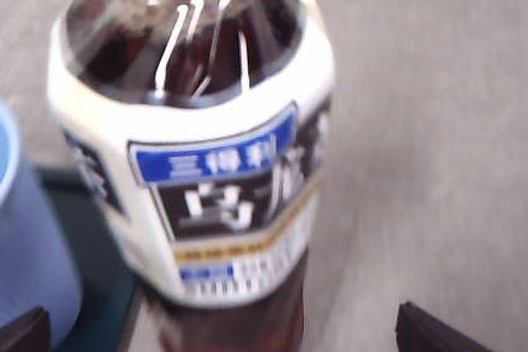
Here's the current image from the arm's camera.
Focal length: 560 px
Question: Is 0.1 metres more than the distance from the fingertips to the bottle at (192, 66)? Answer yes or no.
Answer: Yes.

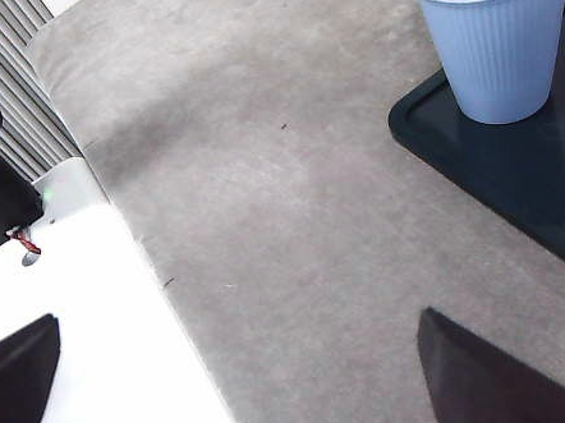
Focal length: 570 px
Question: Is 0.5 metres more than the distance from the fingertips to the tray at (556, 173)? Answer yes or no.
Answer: Yes.

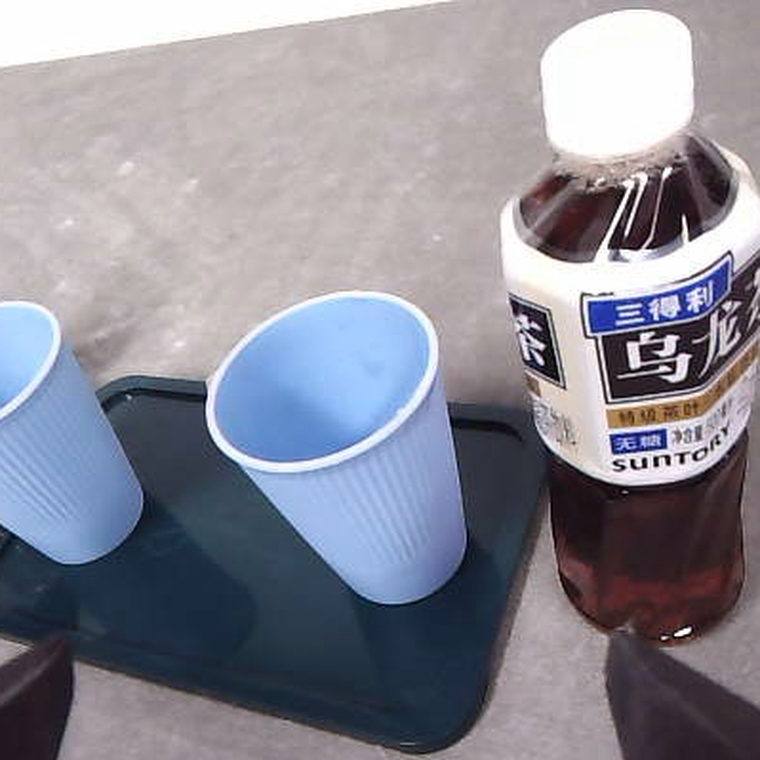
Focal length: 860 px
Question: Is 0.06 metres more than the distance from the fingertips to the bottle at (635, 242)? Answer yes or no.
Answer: No.

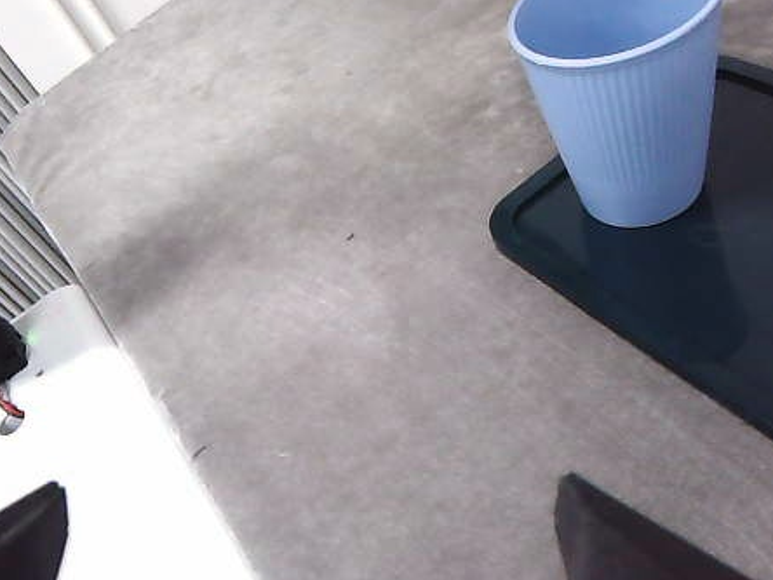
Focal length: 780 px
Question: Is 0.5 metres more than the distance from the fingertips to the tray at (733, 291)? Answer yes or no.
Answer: Yes.

